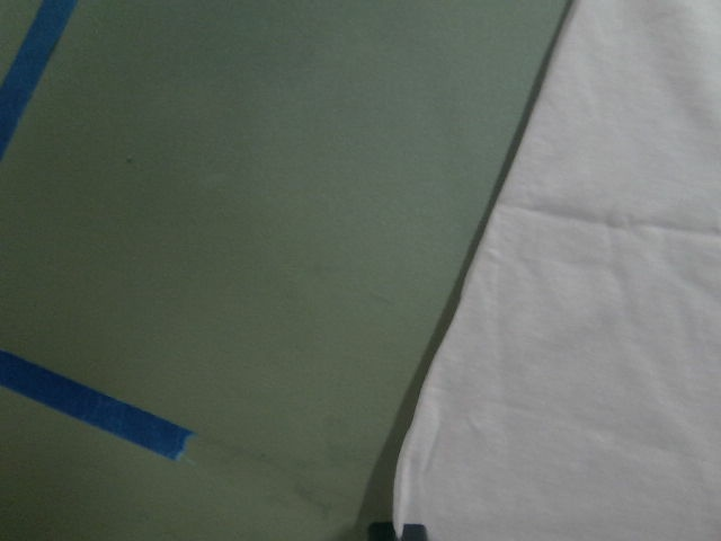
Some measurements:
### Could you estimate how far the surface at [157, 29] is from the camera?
The camera is 0.171 metres from the surface at [157, 29].

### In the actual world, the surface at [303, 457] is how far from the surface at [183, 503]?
Approximately 0.040 metres.

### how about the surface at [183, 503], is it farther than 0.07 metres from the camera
Yes

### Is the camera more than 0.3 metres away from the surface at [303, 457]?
No

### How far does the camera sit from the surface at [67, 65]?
It's about 0.170 metres away.

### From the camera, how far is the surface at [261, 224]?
0.168 metres, roughly.

